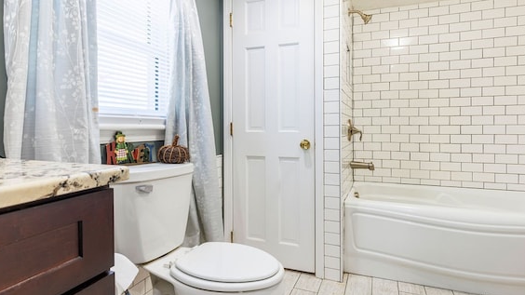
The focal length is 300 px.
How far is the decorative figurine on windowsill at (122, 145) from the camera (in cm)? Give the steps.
Opposite edges: (119, 131), (123, 163)
Real size: about 15.4 cm
Size in pixels = sqrt((123 - 119)^2 + (163 - 131)^2) = 32 px
Distance = focal length * real size / size in pixels = 300 * 15.4 / 32 = 144.4 cm
